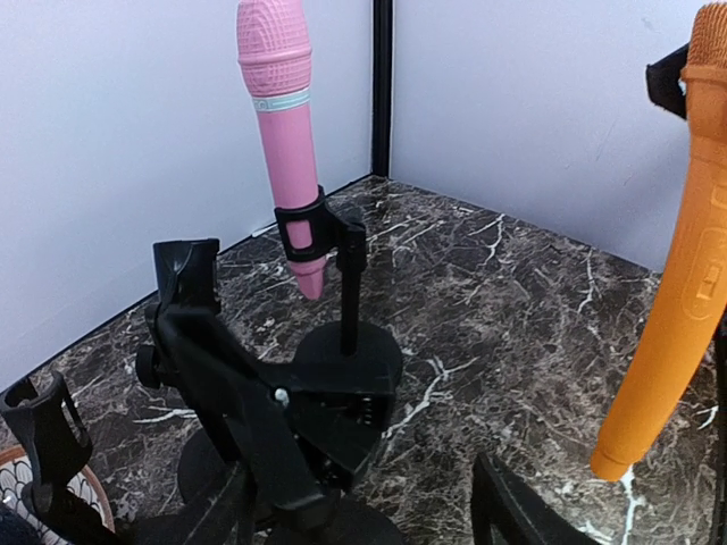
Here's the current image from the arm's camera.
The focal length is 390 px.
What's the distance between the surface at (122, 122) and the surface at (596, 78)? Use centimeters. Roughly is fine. 71
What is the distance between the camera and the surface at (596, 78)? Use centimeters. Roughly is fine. 51
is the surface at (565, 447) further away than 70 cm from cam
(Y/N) N
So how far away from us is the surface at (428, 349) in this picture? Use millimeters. 414
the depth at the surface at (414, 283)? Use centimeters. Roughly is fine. 51
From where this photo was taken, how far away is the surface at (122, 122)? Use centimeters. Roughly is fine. 40
